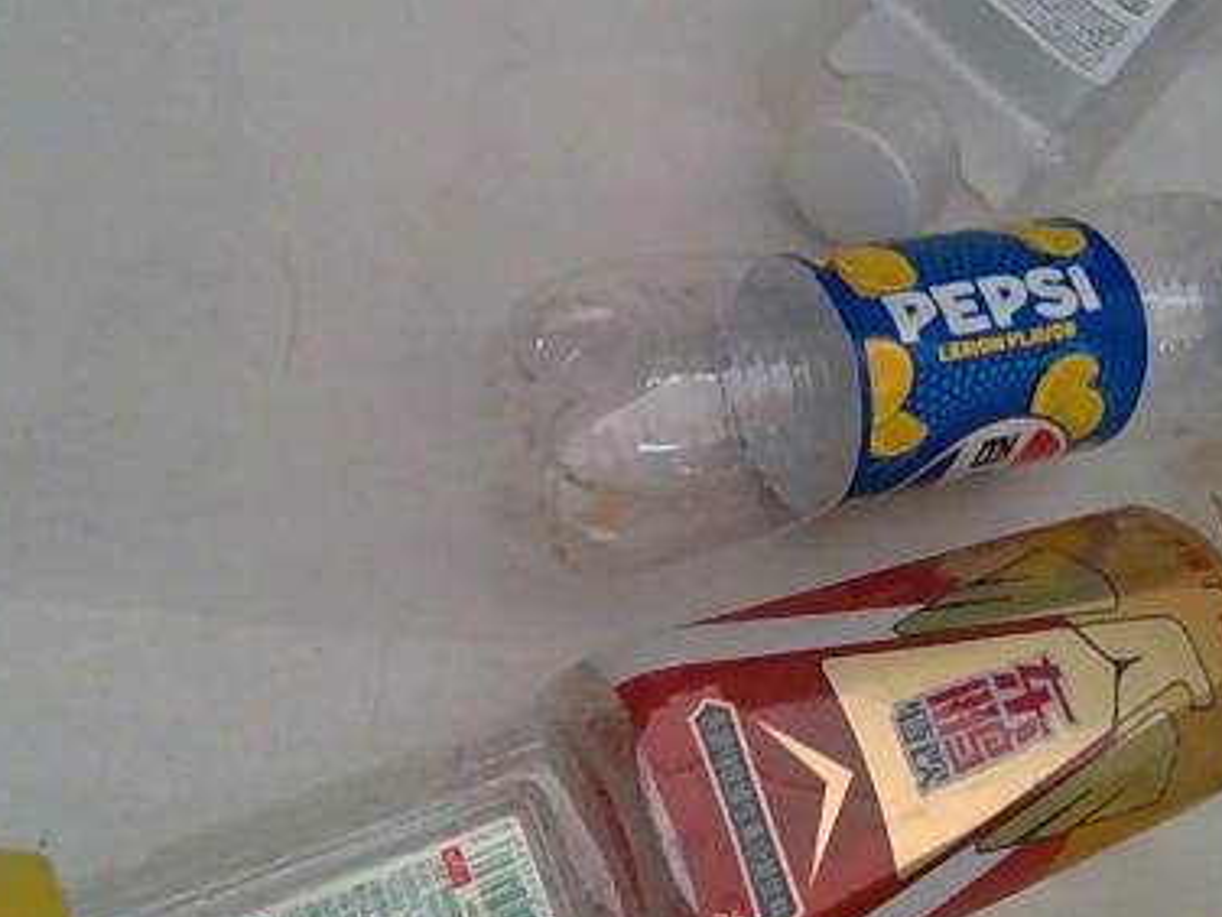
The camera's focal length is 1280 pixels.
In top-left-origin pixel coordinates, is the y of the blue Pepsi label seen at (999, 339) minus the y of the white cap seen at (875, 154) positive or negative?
positive

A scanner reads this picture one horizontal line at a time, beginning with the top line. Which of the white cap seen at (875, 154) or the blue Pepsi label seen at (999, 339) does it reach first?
the white cap

